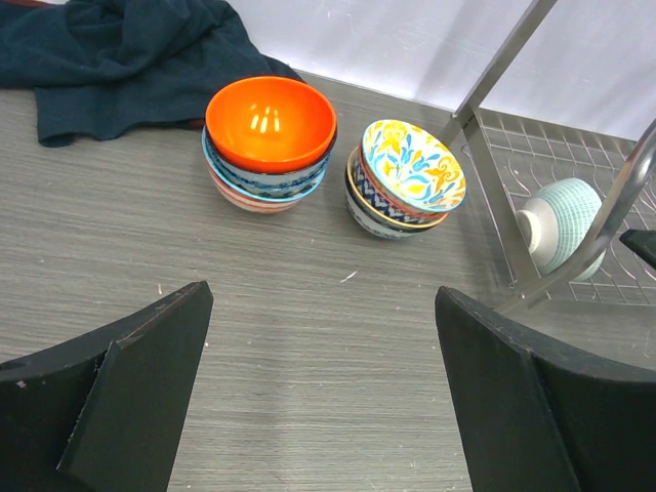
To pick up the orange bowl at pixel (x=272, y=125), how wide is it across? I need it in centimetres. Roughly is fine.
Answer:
11 cm
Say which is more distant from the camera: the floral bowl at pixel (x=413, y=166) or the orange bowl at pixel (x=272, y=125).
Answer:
The floral bowl
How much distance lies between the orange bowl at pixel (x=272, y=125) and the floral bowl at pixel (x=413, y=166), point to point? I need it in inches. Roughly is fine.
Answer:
7 in
